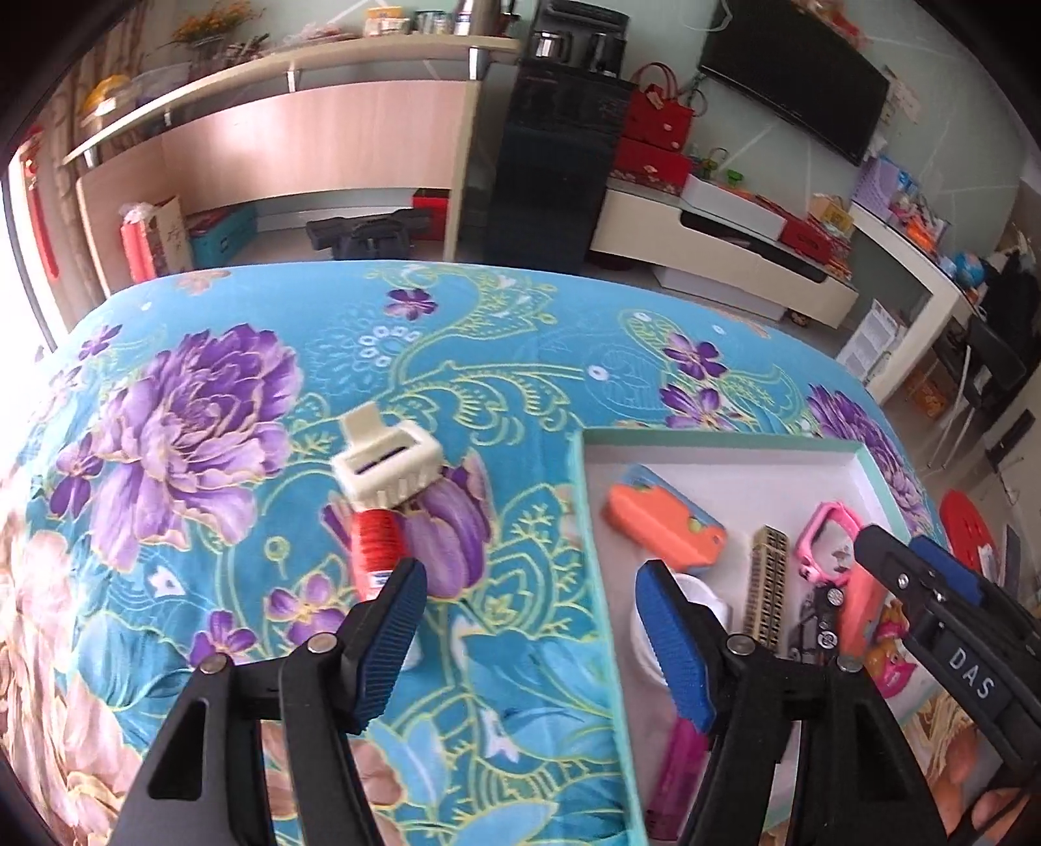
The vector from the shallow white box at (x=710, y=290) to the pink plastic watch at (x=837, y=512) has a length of 1.419 m.
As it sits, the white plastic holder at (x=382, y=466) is 0.027 m tall.
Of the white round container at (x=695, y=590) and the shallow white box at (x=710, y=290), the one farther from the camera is the shallow white box.
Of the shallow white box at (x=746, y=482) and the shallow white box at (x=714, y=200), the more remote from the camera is the shallow white box at (x=714, y=200).
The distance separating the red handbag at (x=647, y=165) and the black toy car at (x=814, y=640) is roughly 1.449 m.
